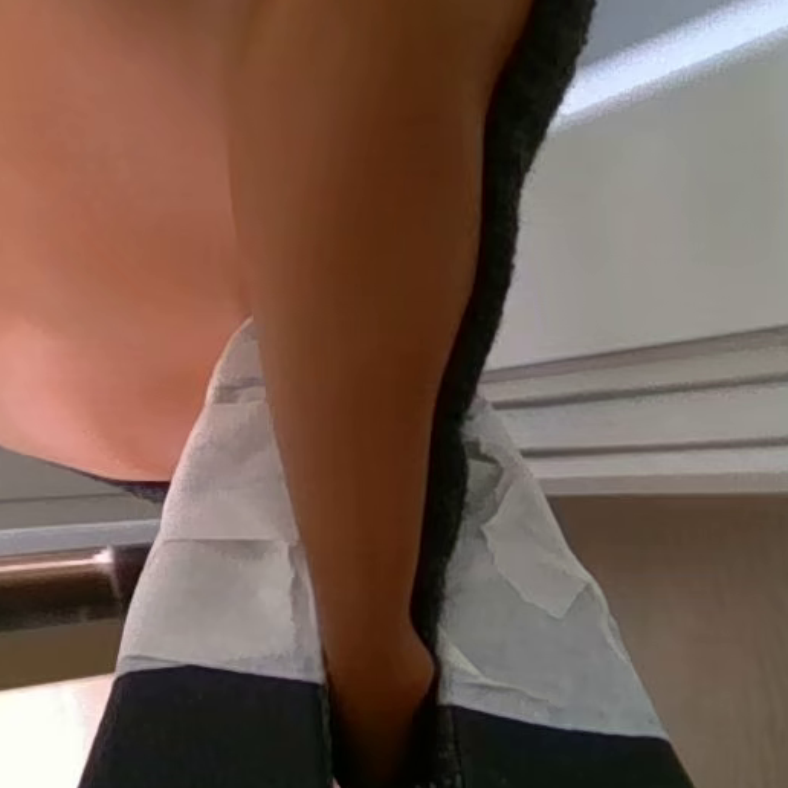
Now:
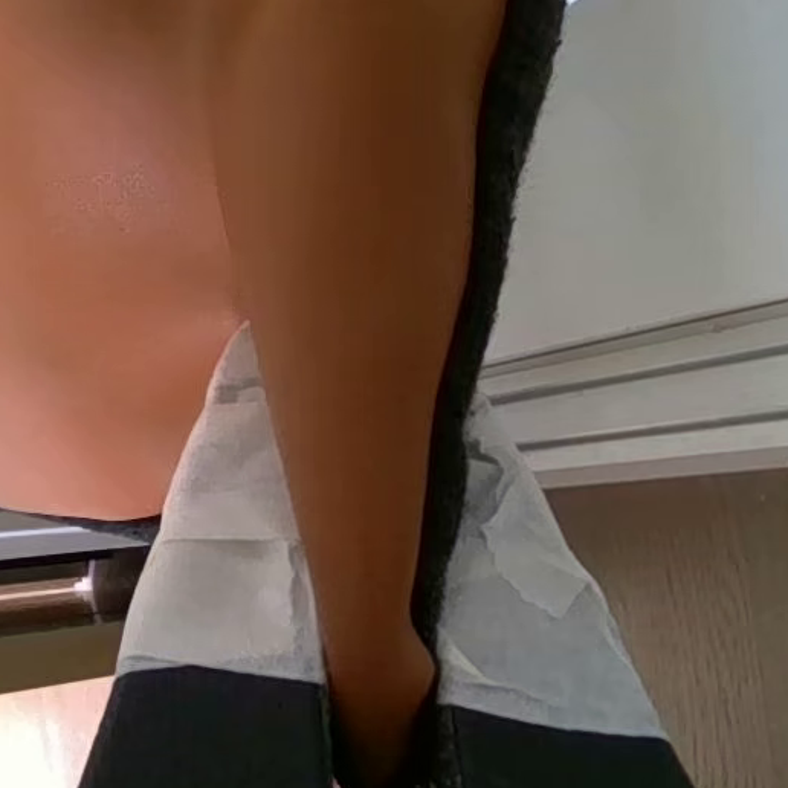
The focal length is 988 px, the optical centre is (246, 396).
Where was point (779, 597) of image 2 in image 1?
out of view
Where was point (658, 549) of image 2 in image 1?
[708, 564]
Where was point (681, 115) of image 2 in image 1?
[762, 111]
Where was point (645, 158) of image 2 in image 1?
[718, 155]
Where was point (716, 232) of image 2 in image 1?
out of view
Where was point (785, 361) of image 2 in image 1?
out of view
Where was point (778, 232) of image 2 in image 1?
out of view
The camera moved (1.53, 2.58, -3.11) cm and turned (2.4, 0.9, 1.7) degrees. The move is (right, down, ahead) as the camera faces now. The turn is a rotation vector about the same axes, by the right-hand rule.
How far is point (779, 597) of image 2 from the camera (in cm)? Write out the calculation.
Same point in image 1: out of view, so can't triangulate
Depth ~ 65.7 cm
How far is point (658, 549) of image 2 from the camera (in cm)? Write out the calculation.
Same point in image 1: (708, 564)
Lens distortion: small
With the camera's turn undone = (708, 564) rotated by (-2.4, -0.9, -1.7) degrees = (698, 592)
Parallax in y = 592 - 549 = 43 px
Pixels from centre = 592 - 396 = 196 px
Depth = (focal length * move down - pixels from centre * move ahead) / parallax = (988 * 2.58 - 196 * (-3.11)) / 43 = (2549.04 - (-609.56)) / 43 = 3158.6 / 43 = 73.5 cm
